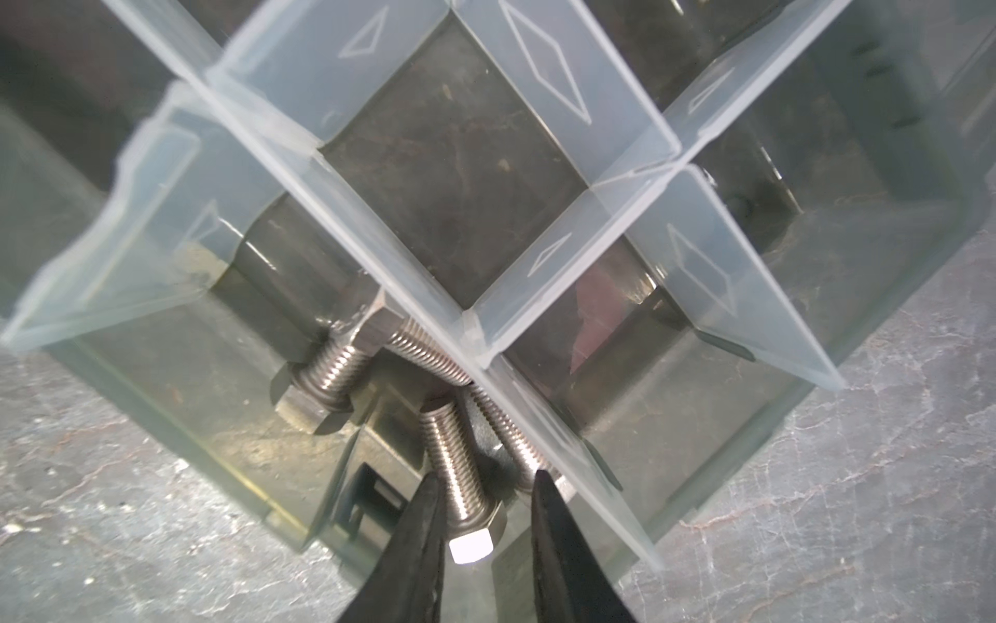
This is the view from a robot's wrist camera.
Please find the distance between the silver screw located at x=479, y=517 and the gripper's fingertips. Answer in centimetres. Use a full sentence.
Measured at the fingertips, my distance to the silver screw located at x=479, y=517 is 3.4 centimeters.
